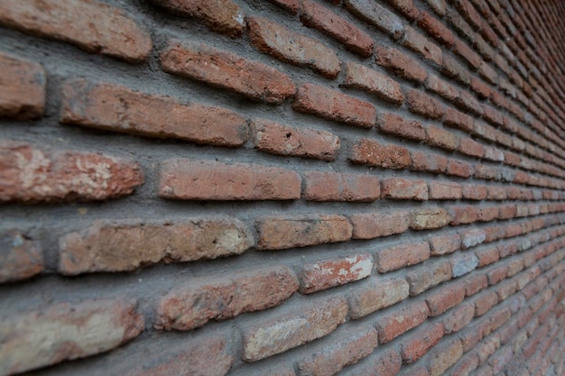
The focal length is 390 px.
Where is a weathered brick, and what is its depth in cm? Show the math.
Location: (151, 243)
Opposite edges: (60, 252), (252, 234)
Span in the image = √((252 − 60)² + (252 − 234)²) = 193 px
Real span ≈ 19.0 cm
Depth = focal length × real span / span in the image = 390 × 19.0 / 193 = 38.4 cm
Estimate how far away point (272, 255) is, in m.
0.502
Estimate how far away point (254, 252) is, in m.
0.484
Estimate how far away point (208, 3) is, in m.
0.439
